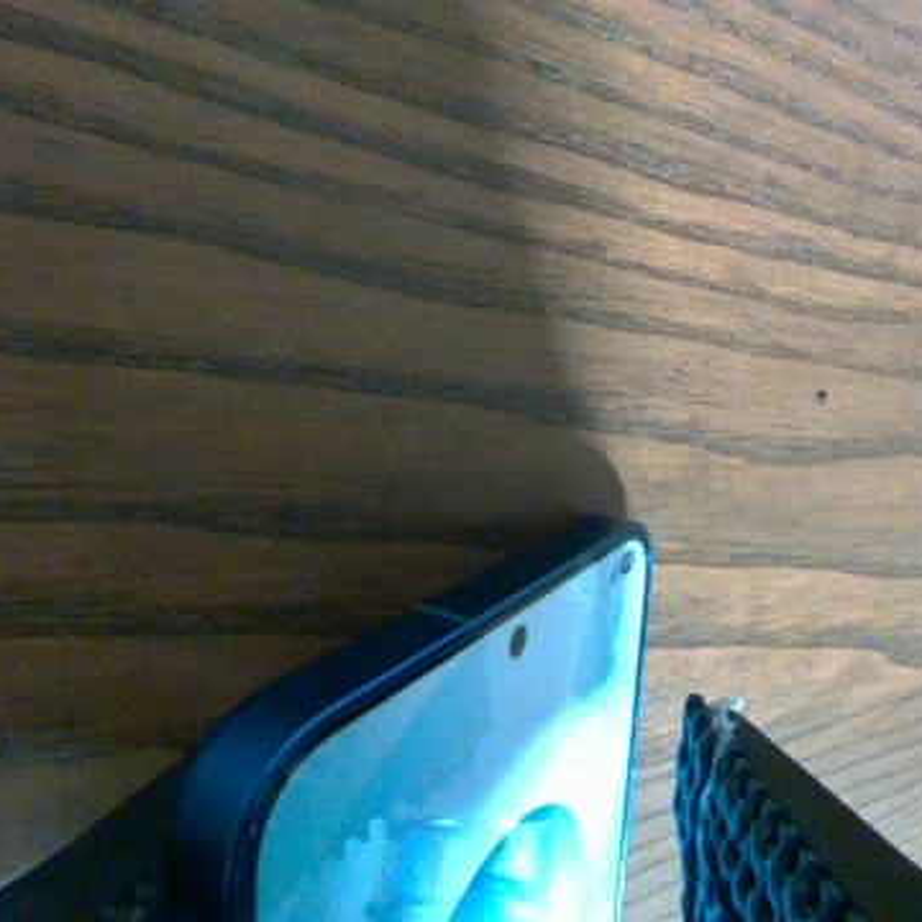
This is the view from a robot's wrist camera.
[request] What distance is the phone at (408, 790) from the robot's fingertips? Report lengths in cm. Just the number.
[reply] 1.4
